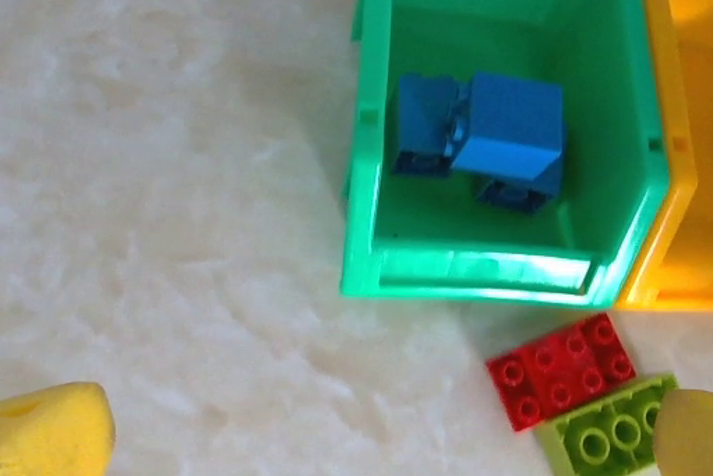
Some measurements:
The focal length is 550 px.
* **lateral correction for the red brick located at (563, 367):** Right.
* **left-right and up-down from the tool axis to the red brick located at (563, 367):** Right by 3.1 inches and down by 3.7 inches.
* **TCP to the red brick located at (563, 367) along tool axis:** 4.6 inches.
